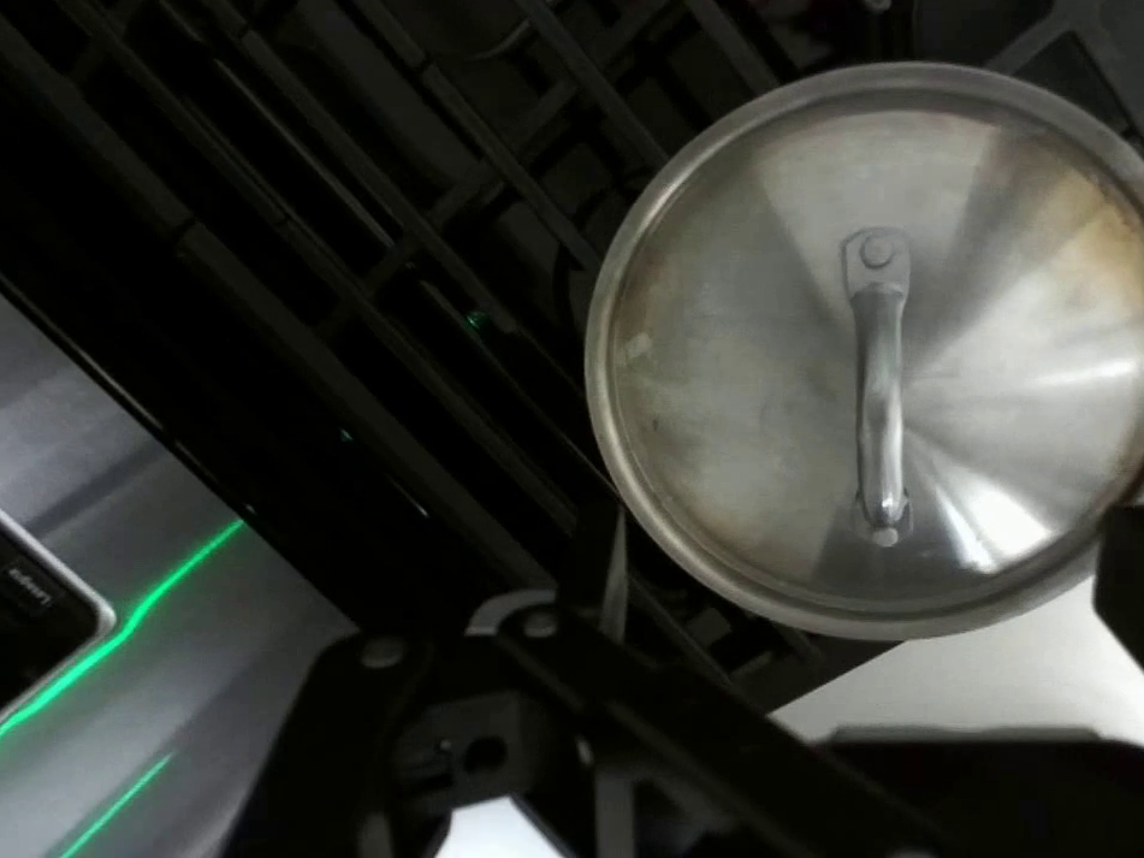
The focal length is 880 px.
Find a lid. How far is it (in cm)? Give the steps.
Location: (897, 356)
Opposite edges: (677, 558), (1118, 137)
Span in the image = √((1118 − 677)² + (558 − 137)²) = 610 px
Actual span ≈ 17.9 cm
Depth = focal length × actual span ÷ span in the image = 880 × 17.9 ÷ 610 = 25.8 cm
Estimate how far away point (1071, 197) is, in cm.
25.2
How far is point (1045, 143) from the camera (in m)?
0.246
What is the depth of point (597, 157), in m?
0.372
